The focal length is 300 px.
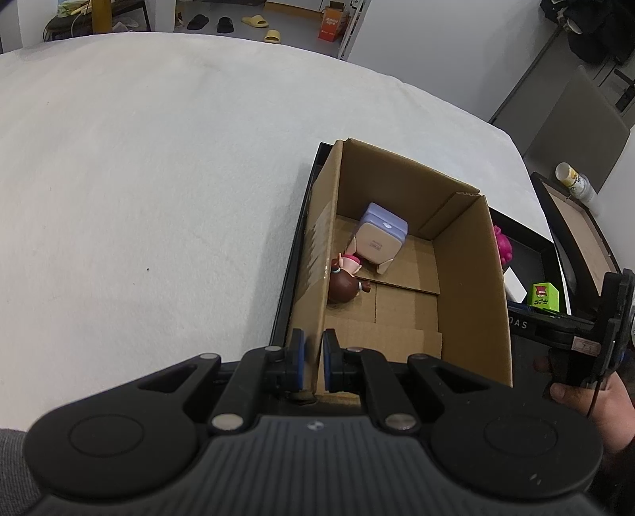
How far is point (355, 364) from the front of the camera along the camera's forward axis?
105mm

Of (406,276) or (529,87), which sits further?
(529,87)

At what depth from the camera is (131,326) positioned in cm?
21.3

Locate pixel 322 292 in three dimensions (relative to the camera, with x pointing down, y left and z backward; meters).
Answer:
(0.015, -0.004, -0.164)

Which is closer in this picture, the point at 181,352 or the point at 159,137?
the point at 181,352

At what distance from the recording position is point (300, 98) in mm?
425

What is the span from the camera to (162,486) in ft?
0.115

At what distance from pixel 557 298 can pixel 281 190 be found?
39.3cm

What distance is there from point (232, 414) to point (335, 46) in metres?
2.227

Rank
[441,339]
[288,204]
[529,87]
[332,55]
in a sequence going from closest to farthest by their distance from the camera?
[441,339] < [288,204] < [529,87] < [332,55]

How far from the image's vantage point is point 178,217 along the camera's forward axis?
27.1 cm

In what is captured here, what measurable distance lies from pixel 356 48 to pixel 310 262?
60.17 inches

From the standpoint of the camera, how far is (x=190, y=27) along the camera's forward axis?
1376 mm

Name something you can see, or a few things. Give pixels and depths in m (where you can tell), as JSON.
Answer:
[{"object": "white tablecloth", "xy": [159, 179], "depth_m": 0.287}, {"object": "paper cup", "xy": [572, 179]}, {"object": "cardboard box", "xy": [468, 286], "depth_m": 0.250}, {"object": "cardboard sheet", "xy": [576, 222]}, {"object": "brown figurine", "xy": [345, 282], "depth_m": 0.247}]

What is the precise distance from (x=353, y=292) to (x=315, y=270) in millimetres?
71

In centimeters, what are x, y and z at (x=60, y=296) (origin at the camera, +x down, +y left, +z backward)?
(2.8, 23.9, -20.1)

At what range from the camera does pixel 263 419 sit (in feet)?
0.199

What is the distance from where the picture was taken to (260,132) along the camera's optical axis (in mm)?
360
